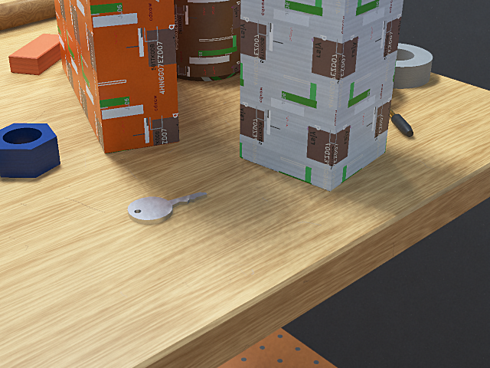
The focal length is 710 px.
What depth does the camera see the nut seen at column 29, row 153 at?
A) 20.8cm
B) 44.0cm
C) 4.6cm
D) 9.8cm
B
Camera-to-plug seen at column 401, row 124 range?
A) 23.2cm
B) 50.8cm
B
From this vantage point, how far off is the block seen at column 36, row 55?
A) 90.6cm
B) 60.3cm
B
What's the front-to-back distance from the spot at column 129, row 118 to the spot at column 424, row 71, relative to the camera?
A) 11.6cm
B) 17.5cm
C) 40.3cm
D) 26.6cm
A
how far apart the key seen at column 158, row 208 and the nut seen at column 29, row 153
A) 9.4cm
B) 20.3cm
A
